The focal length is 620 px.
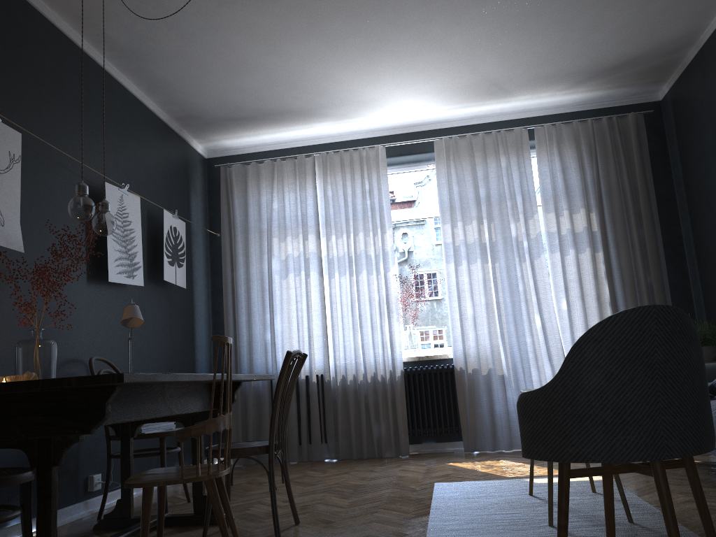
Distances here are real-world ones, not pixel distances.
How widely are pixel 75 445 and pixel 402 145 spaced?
12.4ft

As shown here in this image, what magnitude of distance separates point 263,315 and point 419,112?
2.32 m

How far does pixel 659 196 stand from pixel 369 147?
261cm

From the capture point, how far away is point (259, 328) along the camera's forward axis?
5.61 meters

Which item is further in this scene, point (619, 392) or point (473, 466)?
point (473, 466)

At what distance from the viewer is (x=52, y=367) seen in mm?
2953

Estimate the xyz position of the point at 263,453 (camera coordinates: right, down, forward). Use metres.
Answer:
(-0.42, 0.78, 2.75)

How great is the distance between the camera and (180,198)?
5444 mm

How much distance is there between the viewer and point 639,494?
306 cm

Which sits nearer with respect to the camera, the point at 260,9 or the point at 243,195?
the point at 260,9

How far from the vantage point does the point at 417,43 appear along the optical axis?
443cm

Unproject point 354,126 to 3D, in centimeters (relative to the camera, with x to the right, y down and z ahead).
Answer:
(-3, -142, 578)

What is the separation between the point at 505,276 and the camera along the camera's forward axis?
537 cm

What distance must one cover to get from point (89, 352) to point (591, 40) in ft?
13.5

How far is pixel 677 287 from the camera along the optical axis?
5314 millimetres

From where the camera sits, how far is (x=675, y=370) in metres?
1.86

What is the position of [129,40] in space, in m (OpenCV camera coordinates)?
(-1.53, -1.58, 4.14)

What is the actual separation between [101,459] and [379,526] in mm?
2003

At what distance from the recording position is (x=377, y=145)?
567cm

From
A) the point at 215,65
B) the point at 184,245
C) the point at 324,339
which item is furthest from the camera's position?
the point at 324,339

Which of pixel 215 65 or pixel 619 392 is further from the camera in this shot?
pixel 215 65

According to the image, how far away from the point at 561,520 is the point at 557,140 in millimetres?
4183

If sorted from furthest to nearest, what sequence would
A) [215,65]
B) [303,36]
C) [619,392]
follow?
[215,65] > [303,36] > [619,392]
